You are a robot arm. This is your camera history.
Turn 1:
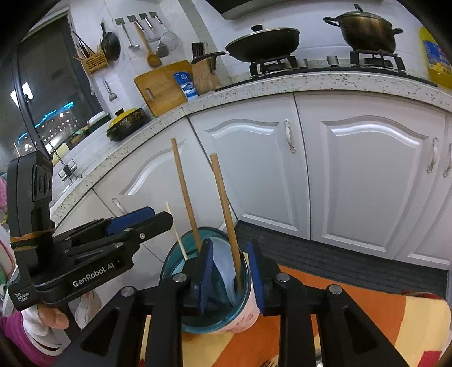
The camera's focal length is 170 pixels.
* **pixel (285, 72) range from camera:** 14.8 inches
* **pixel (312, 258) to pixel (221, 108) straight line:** 29.3 inches
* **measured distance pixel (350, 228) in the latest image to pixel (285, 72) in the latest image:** 23.7 inches
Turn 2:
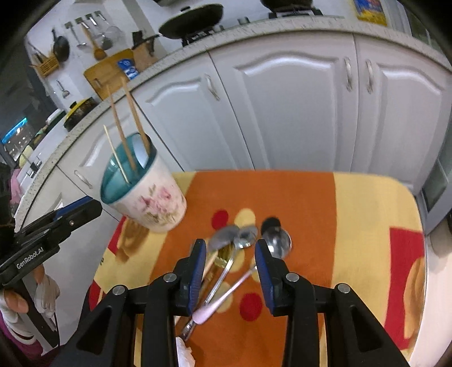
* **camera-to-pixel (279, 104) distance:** 19.5 inches
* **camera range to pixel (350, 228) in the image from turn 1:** 21.9 inches
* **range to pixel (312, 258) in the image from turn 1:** 28.3 inches
